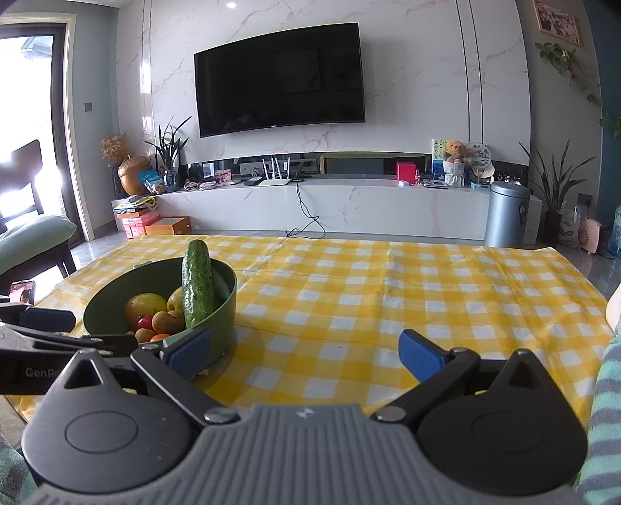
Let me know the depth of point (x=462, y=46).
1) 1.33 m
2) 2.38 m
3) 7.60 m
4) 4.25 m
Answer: 1)
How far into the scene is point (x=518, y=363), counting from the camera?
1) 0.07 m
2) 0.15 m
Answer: 1)
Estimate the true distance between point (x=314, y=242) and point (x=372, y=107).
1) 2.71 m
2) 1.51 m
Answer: 2)
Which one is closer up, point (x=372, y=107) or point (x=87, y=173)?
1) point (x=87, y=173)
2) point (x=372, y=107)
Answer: 2)
